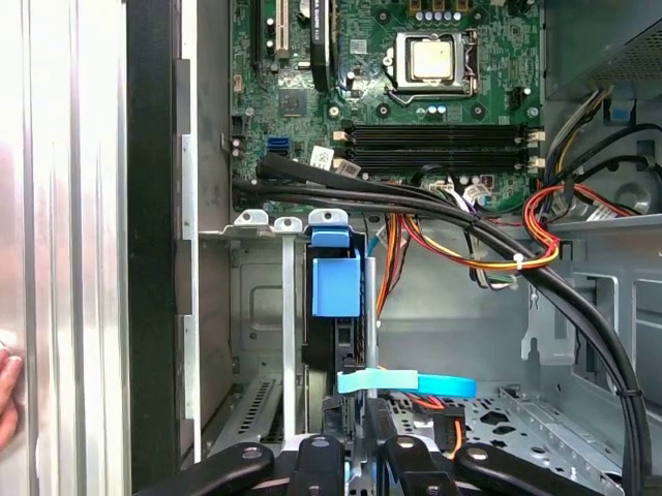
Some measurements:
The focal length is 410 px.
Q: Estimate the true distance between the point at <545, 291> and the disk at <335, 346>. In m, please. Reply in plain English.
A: Between the point at <545, 291> and the disk at <335, 346>, the distance is 0.139 m.
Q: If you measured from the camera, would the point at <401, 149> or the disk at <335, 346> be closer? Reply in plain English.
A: Of the point at <401, 149> and the disk at <335, 346>, nearest the camera position is the disk at <335, 346>.
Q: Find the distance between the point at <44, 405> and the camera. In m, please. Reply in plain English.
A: The depth of the point at <44, 405> is 0.340 m.
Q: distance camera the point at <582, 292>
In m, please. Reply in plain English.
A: The point at <582, 292> has a depth from the camera of 0.332 m.
